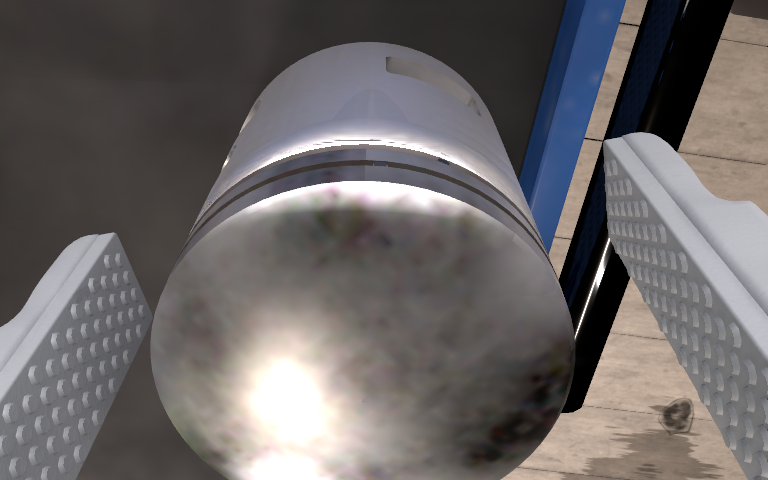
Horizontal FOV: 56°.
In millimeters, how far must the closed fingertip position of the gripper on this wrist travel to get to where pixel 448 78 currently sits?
36

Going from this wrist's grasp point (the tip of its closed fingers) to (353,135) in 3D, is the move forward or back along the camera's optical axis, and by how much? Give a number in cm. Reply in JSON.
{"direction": "back", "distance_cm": 4.0}

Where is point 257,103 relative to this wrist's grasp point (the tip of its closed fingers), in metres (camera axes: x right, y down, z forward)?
(-0.023, -0.028, 0.009)

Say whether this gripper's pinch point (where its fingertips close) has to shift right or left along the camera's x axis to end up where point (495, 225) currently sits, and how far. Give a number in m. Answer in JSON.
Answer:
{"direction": "right", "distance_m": 0.019}

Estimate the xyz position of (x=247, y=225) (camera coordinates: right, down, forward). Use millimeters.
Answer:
(-18, -2, 94)

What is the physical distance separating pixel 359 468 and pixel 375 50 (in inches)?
3.33

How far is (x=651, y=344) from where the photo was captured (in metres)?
1.389

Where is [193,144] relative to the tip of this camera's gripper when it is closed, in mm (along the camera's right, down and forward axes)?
(-40, -21, 22)

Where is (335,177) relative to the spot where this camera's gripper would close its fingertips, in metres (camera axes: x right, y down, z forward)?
(-0.002, -0.006, -0.053)

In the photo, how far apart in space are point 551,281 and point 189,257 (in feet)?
0.162

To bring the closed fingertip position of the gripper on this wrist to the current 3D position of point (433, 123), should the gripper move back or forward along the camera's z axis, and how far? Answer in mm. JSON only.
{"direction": "back", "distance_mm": 30}

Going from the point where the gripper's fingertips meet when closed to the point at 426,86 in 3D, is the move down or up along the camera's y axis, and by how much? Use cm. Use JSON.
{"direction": "up", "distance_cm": 2.7}

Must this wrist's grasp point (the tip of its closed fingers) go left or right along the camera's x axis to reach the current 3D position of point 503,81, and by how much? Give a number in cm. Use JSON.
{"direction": "right", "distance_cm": 3.1}

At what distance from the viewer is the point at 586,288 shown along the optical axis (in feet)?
0.870

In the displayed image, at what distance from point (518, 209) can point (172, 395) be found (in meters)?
0.059

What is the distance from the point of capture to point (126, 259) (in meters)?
0.147

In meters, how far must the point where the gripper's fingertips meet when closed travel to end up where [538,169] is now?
0.044

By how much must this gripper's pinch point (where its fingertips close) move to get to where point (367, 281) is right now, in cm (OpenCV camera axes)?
(0.2, 0.7, -5.2)

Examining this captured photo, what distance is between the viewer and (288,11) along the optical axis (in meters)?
0.153

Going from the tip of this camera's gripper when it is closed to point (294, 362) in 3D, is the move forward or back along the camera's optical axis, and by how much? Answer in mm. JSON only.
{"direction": "back", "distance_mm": 47}
